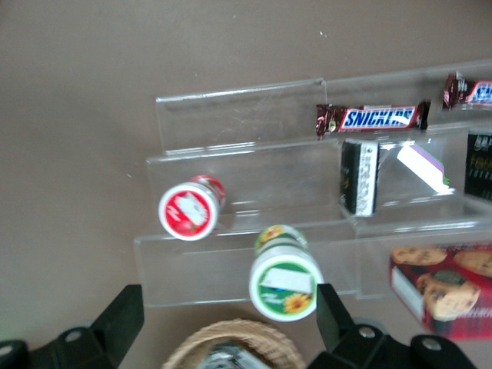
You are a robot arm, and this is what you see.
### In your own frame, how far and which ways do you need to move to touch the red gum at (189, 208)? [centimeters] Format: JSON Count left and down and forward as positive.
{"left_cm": 4.7, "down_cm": -1.5, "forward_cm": 12.5}

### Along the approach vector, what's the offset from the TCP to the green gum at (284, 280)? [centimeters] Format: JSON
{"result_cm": 6.0}

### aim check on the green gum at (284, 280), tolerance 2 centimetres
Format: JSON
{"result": false}

